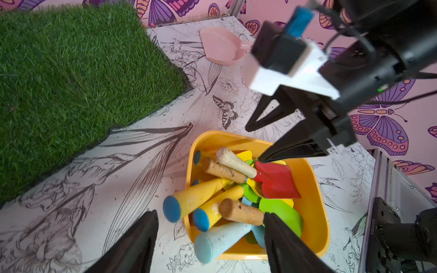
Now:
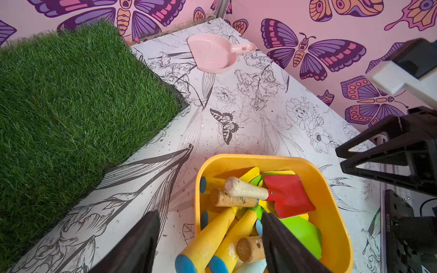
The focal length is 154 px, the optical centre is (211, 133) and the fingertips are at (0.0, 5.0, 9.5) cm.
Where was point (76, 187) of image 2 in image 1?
[84, 138]
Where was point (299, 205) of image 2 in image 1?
[285, 191]
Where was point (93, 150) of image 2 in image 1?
[102, 109]
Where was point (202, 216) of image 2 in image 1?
[192, 180]
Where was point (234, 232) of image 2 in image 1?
[219, 197]
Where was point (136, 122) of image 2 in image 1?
[143, 93]
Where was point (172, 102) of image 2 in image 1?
[178, 82]
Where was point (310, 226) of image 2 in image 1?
[294, 213]
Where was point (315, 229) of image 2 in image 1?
[298, 216]
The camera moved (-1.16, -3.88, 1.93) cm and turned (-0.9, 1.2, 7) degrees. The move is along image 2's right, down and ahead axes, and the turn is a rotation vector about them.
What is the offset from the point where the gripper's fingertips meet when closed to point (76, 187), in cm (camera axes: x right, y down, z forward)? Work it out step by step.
Match in image 1: (84, 138)
Lens distortion: small, but non-square pixels can throw off triangulation
Depth ≈ 19.7 cm
Right of the camera ≈ -17.3 cm
Down from the camera ≈ 6.4 cm
From the fingertips = (right, down, depth) - fingertips = (-17.3, 6.4, 19.7) - (0.0, 5.0, 9.5) = (-17.3, 1.4, 10.2) cm
Is that point where the fingertips would close? no
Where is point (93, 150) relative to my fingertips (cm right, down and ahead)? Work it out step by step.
Match in image 1: (102, 109)
Lens distortion: small, but non-square pixels can throw off triangulation
Depth ≈ 21.4 cm
Right of the camera ≈ -16.4 cm
Down from the camera ≈ 2.1 cm
From the fingertips = (right, down, depth) - fingertips = (-16.4, 2.1, 21.4) - (0.0, 5.0, 9.5) = (-16.4, -2.9, 11.9) cm
Is that point where the fingertips would close? no
